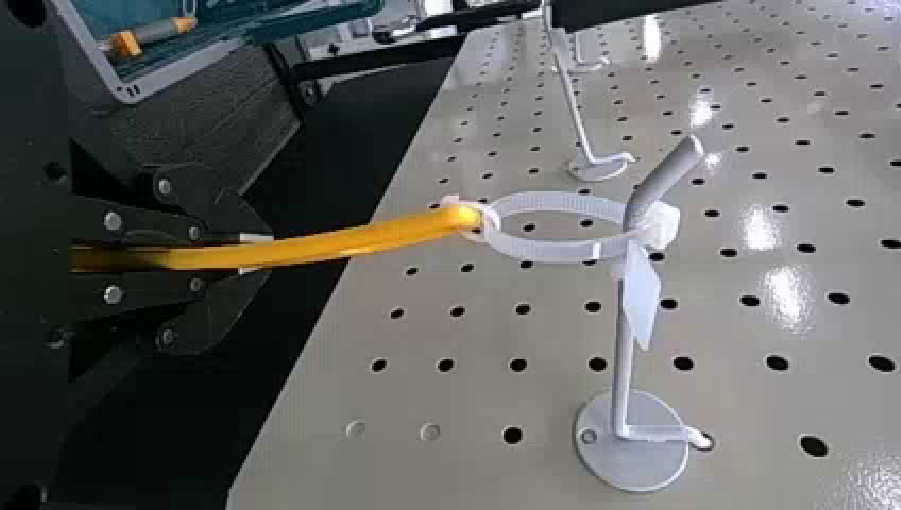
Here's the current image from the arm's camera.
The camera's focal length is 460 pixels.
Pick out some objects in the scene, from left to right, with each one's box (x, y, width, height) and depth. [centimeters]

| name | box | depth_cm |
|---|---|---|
| teal tool case | [47, 0, 338, 110] | 42.5 |
| orange screwdriver | [100, 17, 98, 43] | 39.5 |
| metal pegboard hook | [544, 6, 91, 175] | 26.7 |
| metal pegboard hook | [574, 136, 138, 357] | 13.6 |

